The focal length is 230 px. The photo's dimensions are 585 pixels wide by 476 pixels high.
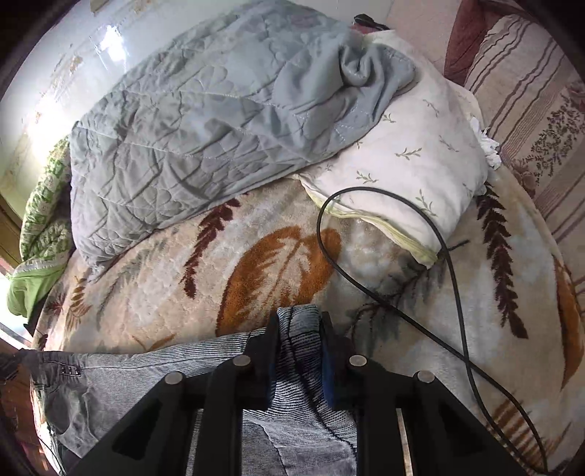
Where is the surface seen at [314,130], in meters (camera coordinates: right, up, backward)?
(0.017, 0.128, -0.199)

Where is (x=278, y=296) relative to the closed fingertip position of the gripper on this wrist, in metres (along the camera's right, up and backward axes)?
(-0.020, -0.001, -0.088)

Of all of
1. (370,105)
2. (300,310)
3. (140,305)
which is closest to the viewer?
(300,310)

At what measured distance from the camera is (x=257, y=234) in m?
0.263

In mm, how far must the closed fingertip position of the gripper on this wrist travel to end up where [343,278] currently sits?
87

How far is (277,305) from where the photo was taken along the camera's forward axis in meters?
0.213

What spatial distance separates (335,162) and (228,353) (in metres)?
0.226

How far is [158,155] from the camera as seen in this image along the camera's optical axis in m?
0.216

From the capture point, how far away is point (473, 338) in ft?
0.455

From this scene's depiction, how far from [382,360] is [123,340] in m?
0.325

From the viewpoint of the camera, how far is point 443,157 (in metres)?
0.165

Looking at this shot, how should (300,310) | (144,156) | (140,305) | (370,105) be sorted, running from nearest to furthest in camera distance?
1. (300,310)
2. (370,105)
3. (144,156)
4. (140,305)

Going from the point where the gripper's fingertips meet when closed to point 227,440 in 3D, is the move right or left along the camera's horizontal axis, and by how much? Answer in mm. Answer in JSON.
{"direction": "left", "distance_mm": 19}

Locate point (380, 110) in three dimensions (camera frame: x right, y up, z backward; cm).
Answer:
(8.7, 15.4, -18.5)

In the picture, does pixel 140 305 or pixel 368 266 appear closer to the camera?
pixel 368 266

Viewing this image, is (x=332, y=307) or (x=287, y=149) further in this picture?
(x=287, y=149)

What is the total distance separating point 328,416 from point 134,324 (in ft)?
0.933

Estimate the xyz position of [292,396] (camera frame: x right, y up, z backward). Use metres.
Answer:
(-0.002, -0.075, -0.105)

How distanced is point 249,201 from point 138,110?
0.825ft

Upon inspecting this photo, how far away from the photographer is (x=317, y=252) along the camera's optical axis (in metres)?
0.229

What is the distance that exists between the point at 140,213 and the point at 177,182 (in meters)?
0.089

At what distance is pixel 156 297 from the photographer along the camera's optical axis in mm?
257

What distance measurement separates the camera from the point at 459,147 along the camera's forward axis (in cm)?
16.6

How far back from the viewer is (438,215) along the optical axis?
0.546ft

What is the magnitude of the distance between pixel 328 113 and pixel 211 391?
233mm

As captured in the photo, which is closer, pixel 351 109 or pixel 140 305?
pixel 351 109

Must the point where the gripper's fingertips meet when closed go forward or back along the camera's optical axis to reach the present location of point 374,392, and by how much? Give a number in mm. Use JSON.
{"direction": "back", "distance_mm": 69}
